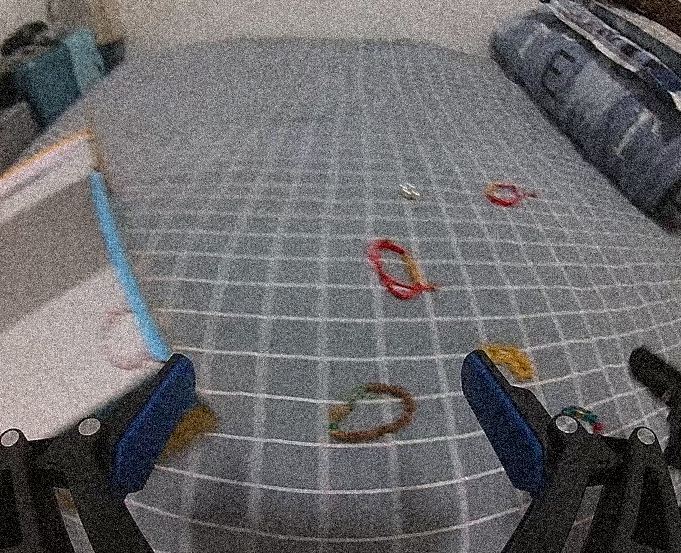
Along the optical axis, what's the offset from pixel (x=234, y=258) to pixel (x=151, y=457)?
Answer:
-26.1 cm
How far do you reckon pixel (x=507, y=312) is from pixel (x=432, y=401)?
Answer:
12.8 cm
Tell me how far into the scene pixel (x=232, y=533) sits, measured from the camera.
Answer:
16.8 cm
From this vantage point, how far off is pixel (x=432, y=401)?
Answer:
24.6 cm
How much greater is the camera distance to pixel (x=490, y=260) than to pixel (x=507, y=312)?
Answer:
4.8 cm
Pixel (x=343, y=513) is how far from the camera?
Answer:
18.4 cm
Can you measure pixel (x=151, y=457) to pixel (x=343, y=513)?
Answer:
16.7 cm
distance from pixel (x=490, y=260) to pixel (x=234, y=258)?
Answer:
28.4 cm
